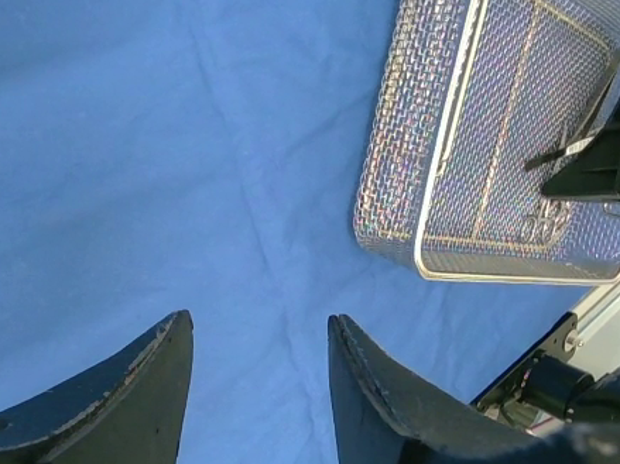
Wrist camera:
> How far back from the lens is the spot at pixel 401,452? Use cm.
6.3 cm.
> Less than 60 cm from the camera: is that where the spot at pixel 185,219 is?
Yes.
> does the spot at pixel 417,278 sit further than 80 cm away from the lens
No.
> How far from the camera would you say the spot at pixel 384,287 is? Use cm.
44.6 cm.
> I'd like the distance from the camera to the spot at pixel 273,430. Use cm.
40.4 cm.
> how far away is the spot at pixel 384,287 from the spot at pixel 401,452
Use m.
0.386 m.
